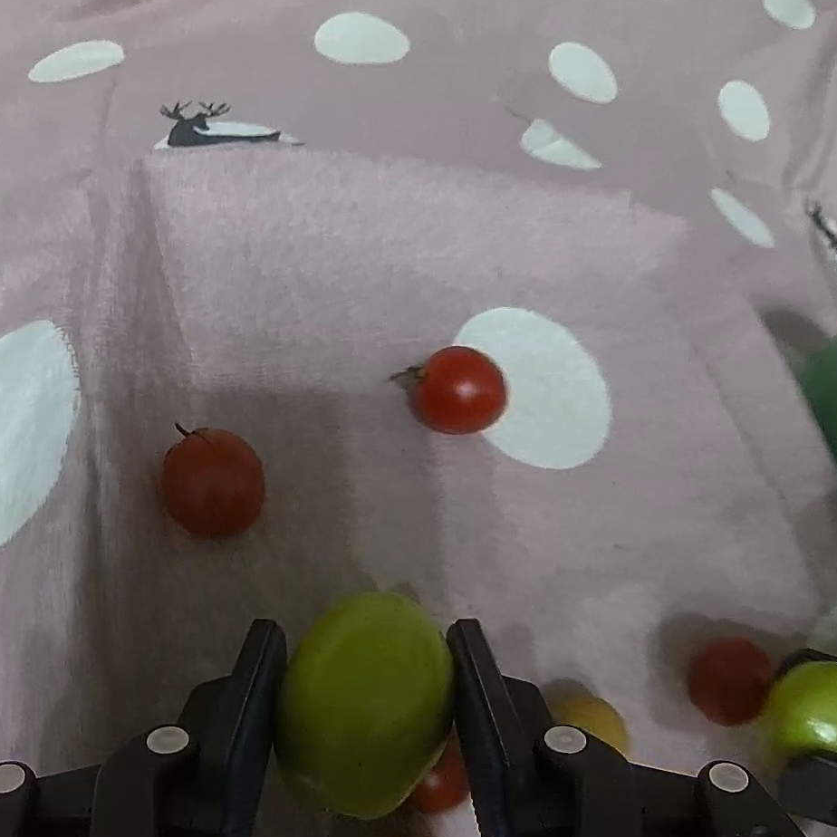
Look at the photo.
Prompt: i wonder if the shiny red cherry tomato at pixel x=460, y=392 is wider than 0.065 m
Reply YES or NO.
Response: NO

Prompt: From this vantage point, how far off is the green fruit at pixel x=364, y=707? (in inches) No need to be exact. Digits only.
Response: 4

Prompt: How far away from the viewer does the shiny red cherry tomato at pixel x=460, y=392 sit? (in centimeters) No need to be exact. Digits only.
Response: 17

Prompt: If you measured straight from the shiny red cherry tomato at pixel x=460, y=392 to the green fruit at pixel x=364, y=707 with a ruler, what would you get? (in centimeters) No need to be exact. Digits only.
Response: 11

